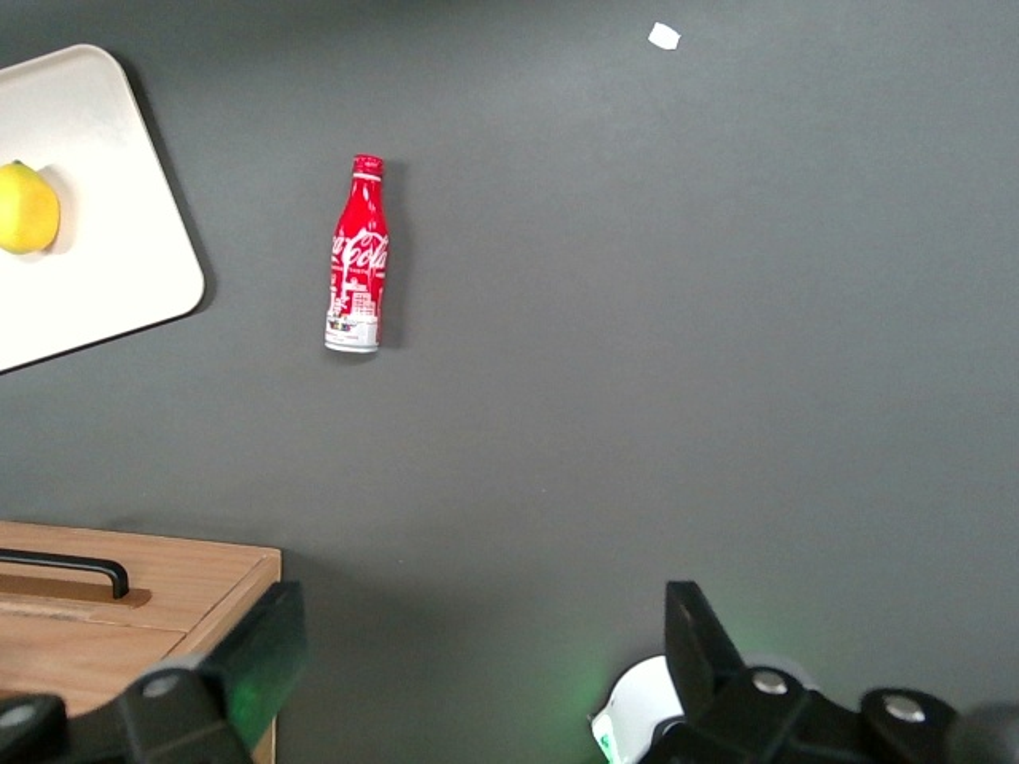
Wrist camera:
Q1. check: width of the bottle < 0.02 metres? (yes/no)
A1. No

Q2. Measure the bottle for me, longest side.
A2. ~0.185 metres

